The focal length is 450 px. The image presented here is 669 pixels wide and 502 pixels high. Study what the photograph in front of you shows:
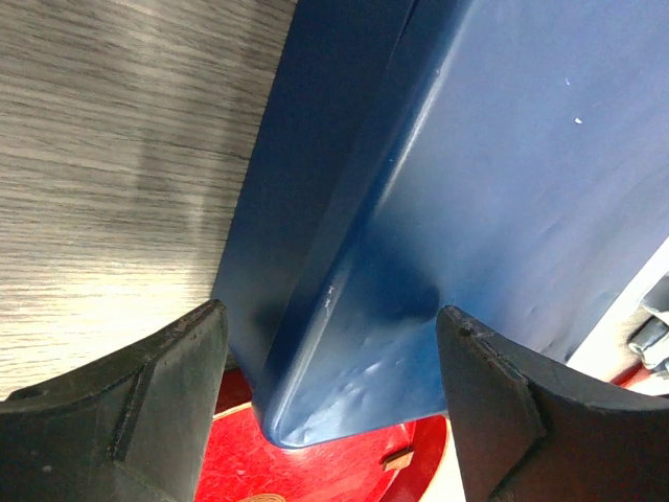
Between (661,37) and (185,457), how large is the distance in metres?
0.18

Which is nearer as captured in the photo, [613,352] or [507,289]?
[507,289]

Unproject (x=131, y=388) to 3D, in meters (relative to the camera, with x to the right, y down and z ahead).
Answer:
(-0.036, 0.025, 0.080)

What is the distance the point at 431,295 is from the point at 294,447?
0.07 m

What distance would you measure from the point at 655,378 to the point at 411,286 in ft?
2.02

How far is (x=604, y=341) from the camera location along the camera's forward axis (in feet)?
1.53

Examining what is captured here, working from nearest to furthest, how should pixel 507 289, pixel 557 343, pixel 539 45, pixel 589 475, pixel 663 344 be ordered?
pixel 589 475, pixel 539 45, pixel 507 289, pixel 557 343, pixel 663 344

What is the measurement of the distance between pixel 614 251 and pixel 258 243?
15.5 cm

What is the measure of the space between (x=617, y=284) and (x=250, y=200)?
18.4 centimetres

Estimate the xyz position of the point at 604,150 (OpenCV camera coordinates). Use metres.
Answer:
(0.091, -0.034, 0.150)

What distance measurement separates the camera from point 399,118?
0.10m

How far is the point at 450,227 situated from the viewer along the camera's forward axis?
129mm

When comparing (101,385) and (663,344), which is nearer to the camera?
(101,385)

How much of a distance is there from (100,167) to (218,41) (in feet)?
0.17

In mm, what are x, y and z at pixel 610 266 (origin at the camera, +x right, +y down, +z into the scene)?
(125, 7, 202)

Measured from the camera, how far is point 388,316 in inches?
5.37

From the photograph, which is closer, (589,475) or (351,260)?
(589,475)

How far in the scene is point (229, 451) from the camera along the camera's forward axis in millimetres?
231

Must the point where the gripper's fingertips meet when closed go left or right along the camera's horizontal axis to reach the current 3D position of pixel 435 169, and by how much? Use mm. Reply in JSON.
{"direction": "right", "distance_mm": 27}

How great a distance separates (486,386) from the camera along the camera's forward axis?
3.82 inches

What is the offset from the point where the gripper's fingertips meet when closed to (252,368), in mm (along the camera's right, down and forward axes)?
(-26, 21, 2)

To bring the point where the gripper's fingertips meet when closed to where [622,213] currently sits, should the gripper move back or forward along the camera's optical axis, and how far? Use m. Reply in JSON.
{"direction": "forward", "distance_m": 0.032}

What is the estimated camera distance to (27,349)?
150 mm

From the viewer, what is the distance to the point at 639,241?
205 millimetres

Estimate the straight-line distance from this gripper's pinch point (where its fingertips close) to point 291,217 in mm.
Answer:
34

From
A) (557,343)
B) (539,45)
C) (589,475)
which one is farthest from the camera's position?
(557,343)

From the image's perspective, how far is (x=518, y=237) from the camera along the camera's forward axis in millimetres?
150
